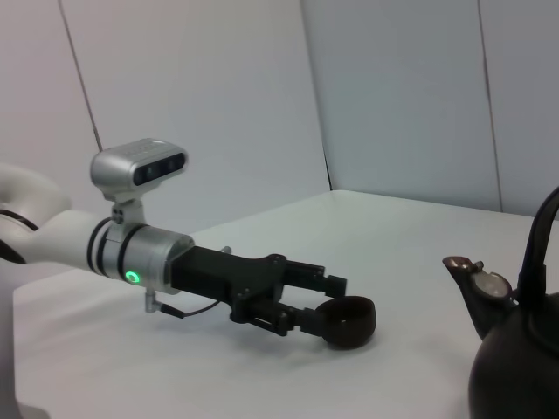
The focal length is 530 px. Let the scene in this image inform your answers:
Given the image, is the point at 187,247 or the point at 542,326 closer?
the point at 542,326

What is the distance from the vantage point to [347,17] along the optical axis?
866 millimetres

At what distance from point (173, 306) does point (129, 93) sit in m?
0.39

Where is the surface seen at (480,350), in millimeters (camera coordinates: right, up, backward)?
(96, -69, -263)

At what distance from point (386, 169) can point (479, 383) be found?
0.67m

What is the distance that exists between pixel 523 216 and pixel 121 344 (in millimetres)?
503

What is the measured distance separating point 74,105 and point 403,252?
527mm

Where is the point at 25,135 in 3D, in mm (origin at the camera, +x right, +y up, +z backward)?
(-375, 108, -771)

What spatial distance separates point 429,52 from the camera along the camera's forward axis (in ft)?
2.44

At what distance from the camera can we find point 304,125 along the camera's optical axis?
0.99 m

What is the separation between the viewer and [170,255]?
474 millimetres

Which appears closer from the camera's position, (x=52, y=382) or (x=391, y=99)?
(x=52, y=382)

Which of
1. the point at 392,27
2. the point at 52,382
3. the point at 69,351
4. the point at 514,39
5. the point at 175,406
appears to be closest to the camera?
the point at 175,406

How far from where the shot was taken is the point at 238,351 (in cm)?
46.5

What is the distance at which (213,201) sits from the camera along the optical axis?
929 mm

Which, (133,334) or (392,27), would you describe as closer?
(133,334)

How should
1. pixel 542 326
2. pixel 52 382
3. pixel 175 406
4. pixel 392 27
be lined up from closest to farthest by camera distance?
pixel 542 326 → pixel 175 406 → pixel 52 382 → pixel 392 27

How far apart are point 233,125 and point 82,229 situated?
46.4 cm

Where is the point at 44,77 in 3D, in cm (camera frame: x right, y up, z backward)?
(-34.8, 19.3, -77.1)

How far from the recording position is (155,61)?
84.6cm

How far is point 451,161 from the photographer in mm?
771

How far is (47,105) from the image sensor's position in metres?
0.78

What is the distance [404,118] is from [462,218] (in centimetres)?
19.3
